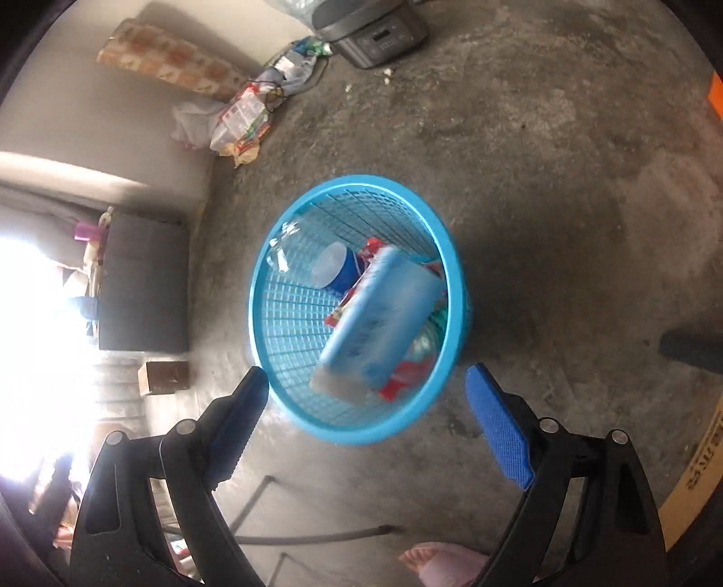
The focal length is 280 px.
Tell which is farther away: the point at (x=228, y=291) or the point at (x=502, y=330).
point at (x=228, y=291)
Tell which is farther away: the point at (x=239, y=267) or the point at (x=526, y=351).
point at (x=239, y=267)
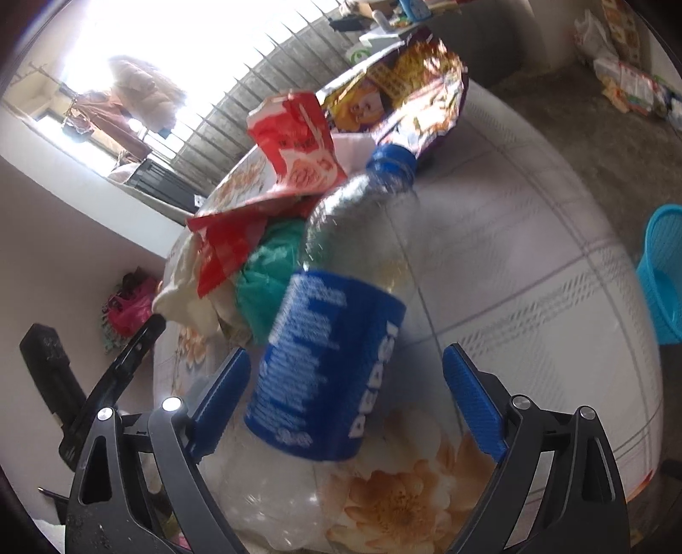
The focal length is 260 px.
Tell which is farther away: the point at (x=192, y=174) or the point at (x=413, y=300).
point at (x=192, y=174)
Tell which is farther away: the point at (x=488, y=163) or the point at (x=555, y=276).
point at (x=488, y=163)
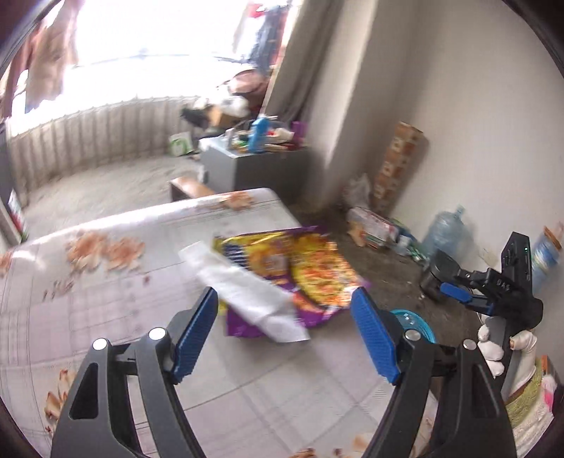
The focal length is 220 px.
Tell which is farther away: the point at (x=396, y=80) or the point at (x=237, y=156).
point at (x=396, y=80)
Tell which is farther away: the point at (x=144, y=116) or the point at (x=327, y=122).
point at (x=144, y=116)
